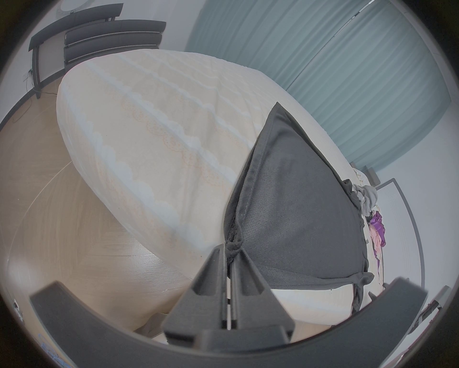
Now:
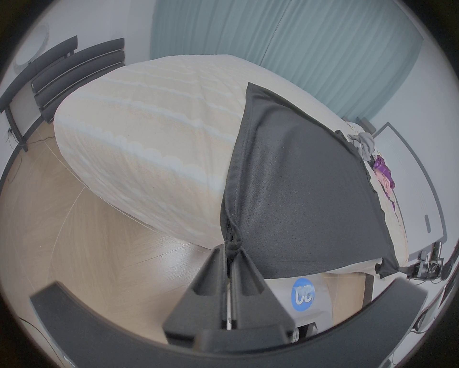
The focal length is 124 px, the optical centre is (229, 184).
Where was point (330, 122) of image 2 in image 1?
[338, 166]
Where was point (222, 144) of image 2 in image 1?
[215, 181]
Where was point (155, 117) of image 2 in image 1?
[145, 121]
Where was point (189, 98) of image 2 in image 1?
[197, 106]
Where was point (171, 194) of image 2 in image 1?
[135, 225]
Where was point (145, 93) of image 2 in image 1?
[150, 85]
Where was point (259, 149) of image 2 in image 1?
[259, 197]
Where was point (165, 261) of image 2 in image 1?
[130, 263]
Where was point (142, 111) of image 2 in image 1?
[135, 107]
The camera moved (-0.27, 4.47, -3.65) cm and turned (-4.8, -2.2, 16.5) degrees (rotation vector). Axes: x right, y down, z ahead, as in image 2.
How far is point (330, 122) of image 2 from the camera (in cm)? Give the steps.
In image 1: (338, 166)
Lens distortion: too large to triangulate
Depth ≈ 52.1 cm
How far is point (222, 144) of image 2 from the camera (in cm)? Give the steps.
In image 1: (215, 181)
Lens distortion: small
With the camera's turn undone = (215, 181) rotated by (4.8, 2.2, -16.5) degrees = (218, 174)
Disparity in y = 174 - 144 = 30 px
Pixels from centre = 174 - 184 = -10 px
Depth = (focal length * move down - pixels from centre * move ahead) / disparity = (124 * 4.47 - (-10) * (-3.65)) / 30 = (554.28 - 36.5) / 30 = 517.78 / 30 = 17.3 cm
